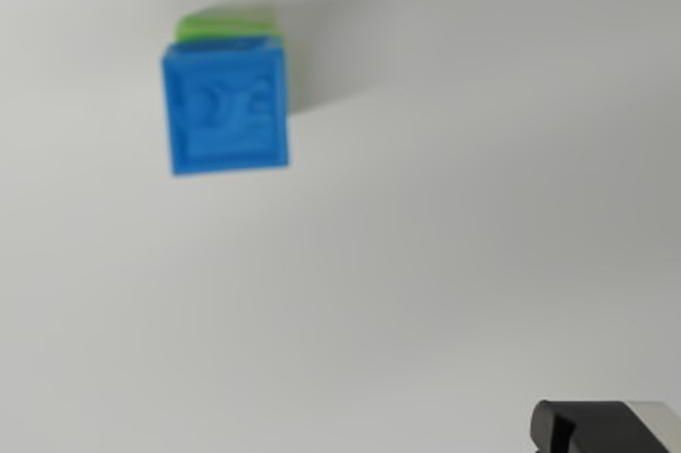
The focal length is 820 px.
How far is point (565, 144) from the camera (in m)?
0.470
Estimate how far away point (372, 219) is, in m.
0.484
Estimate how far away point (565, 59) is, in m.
0.456
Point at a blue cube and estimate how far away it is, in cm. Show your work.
Pixel: (225, 84)
Edges: (166, 109), (286, 99)
Size in pixels = √((286 − 166)² + (109 − 99)²) = 120 px
Real size ≈ 5.3 cm
Distance = focal length × real size / size in pixels = 820 × 5.3 / 120 = 36.2 cm
